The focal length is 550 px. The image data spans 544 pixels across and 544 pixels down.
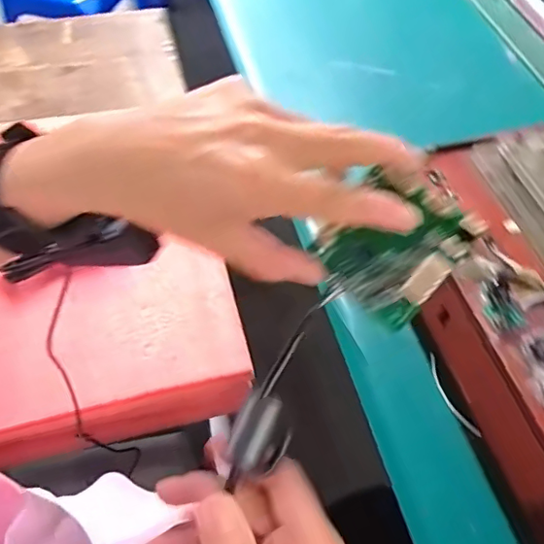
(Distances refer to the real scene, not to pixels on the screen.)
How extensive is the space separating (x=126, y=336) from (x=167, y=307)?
0.055m

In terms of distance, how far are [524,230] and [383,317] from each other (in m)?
0.187

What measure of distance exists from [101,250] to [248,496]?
15.4 centimetres

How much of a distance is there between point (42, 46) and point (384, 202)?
3.649 feet

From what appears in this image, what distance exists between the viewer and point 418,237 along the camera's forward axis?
0.239 metres

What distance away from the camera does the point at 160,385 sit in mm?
562

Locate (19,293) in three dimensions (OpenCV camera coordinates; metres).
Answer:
(-0.282, 0.024, 0.610)

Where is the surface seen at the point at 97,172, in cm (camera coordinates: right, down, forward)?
(-7.5, -4.3, 23.4)

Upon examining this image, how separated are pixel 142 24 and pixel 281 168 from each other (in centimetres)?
109.7

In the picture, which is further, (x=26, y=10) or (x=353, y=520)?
(x=26, y=10)

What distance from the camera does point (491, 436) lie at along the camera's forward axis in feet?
1.217

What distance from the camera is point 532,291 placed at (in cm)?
34.1

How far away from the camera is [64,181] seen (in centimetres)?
24.3

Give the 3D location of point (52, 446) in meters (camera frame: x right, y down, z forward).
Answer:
(-0.245, 0.195, 0.610)

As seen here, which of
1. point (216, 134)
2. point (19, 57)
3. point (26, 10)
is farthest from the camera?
point (26, 10)

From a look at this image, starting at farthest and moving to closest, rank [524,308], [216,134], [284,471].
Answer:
[524,308] → [284,471] → [216,134]

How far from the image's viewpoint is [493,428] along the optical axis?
37.0cm

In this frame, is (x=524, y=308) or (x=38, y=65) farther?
(x=38, y=65)

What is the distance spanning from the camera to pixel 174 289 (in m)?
0.631

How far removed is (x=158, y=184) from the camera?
22.3cm

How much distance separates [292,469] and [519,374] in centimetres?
15.6

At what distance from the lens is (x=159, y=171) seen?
22.0 cm
